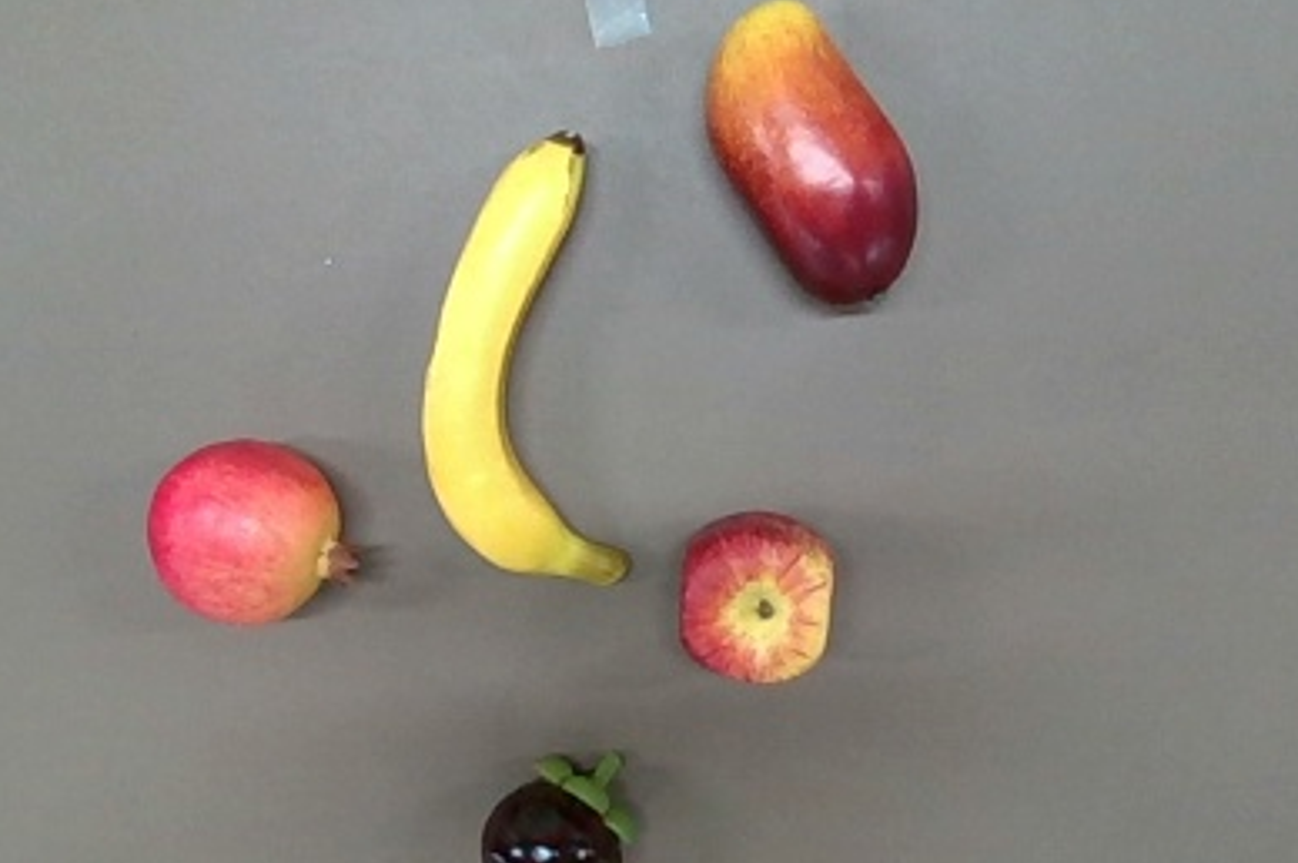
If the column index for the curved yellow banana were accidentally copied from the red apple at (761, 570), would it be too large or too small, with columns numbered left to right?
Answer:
too large
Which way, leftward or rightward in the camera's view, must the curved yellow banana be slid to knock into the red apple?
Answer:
rightward
